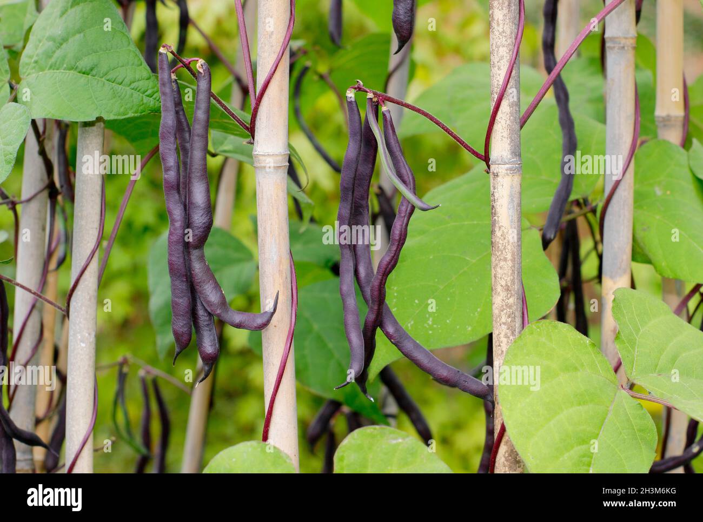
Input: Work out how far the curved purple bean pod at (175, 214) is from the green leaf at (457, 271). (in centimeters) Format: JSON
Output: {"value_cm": 16.2}
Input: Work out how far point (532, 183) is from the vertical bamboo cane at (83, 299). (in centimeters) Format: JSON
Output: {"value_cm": 27.6}
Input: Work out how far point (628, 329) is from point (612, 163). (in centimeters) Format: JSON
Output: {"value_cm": 10.8}
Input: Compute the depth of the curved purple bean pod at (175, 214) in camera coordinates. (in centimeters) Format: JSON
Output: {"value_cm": 44.6}
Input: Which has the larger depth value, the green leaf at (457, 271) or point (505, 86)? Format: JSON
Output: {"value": "green leaf at (457, 271)"}
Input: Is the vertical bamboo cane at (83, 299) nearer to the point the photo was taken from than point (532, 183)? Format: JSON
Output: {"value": true}
